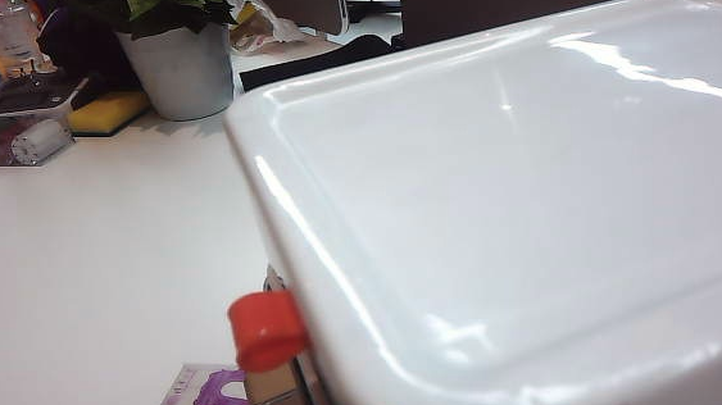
The estimated width of the plant pot near (181, 66) is 5.0 inches.
